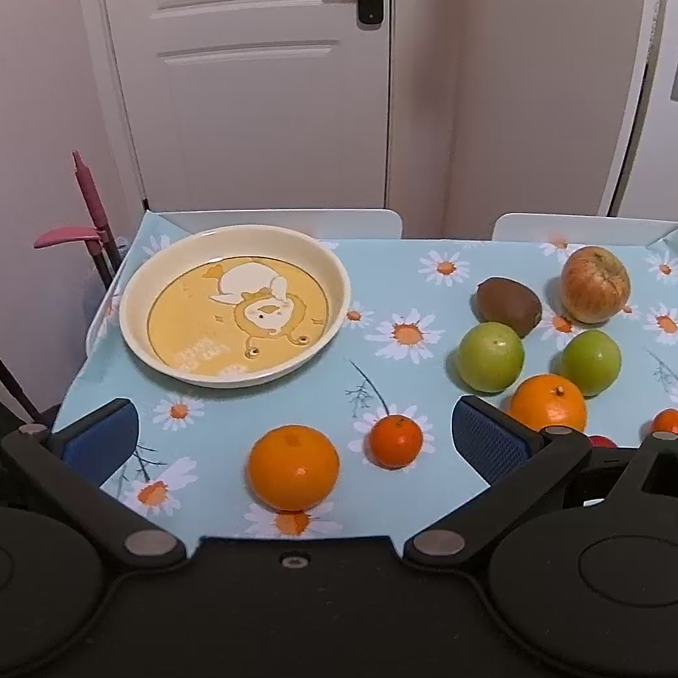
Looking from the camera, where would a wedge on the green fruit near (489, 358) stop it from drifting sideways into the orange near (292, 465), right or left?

Left.

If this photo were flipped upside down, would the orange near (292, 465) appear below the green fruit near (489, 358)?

No.

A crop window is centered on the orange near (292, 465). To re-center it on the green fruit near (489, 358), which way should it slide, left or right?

Right.

